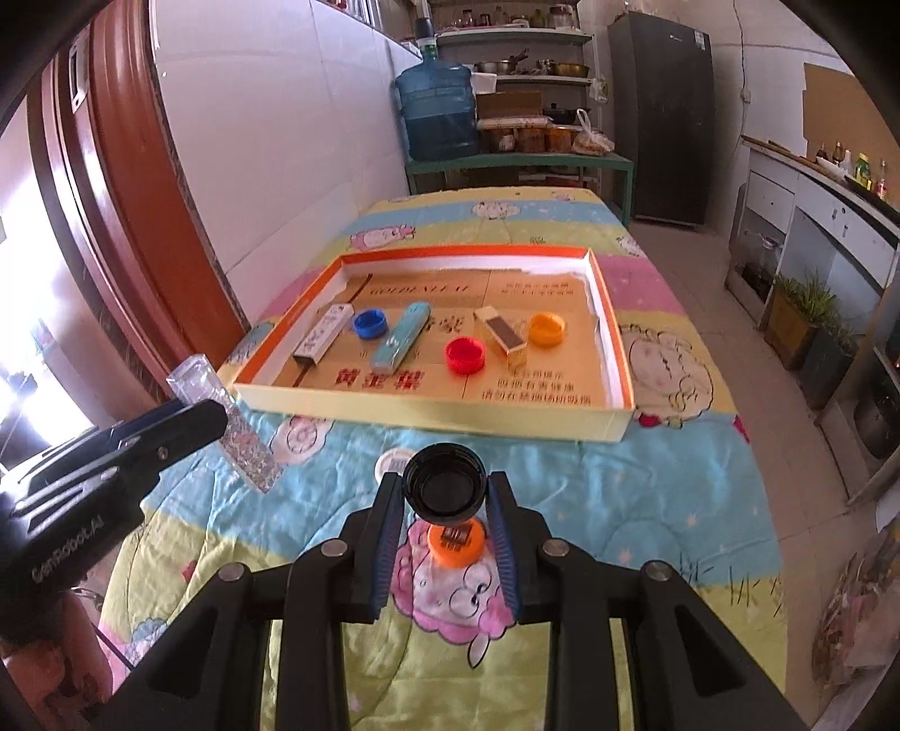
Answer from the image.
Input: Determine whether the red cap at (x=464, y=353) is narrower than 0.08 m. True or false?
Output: True
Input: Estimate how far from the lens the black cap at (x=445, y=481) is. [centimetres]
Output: 12.4 cm
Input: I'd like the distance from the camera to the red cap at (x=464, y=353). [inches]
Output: 10.7 in
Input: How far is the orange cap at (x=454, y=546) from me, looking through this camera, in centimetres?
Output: 16.4 cm
